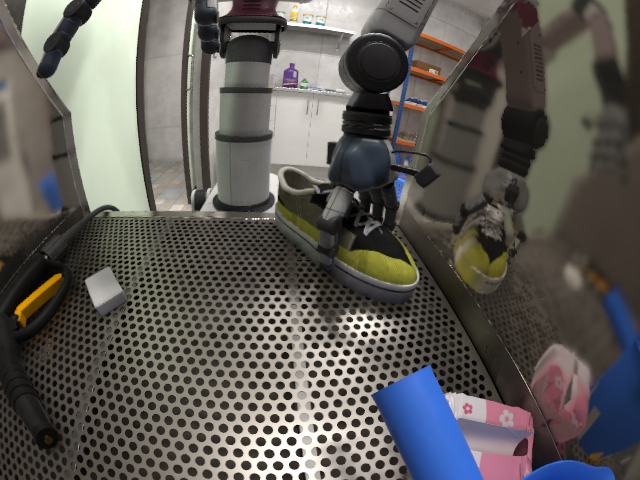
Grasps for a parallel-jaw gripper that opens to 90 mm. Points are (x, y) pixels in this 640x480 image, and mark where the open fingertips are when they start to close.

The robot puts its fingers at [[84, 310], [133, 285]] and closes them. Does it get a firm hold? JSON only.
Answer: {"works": true}

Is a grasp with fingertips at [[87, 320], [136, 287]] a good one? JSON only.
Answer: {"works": true}

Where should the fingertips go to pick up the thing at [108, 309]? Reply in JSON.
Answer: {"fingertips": [[87, 305], [126, 281]]}

